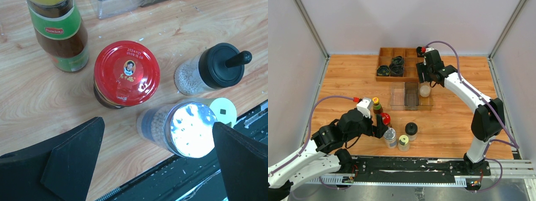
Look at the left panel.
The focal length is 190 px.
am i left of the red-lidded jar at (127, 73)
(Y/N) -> N.
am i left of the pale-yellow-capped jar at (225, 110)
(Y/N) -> Y.
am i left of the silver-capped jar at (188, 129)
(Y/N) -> Y.
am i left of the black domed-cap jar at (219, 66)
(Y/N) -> Y.
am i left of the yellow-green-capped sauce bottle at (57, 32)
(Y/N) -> N.
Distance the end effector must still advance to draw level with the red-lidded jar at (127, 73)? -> 57 mm.
